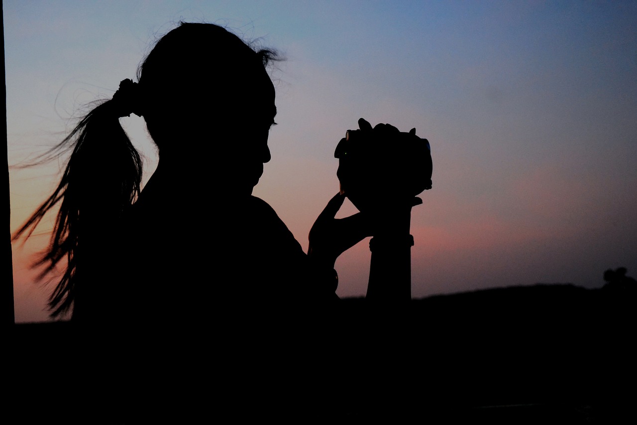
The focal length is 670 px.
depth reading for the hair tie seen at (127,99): 92.3 cm
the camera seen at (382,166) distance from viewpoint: 79.4 cm
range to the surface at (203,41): 85.6 cm
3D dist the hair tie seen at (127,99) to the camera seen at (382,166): 37.6 cm
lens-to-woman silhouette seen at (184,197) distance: 81.7 cm
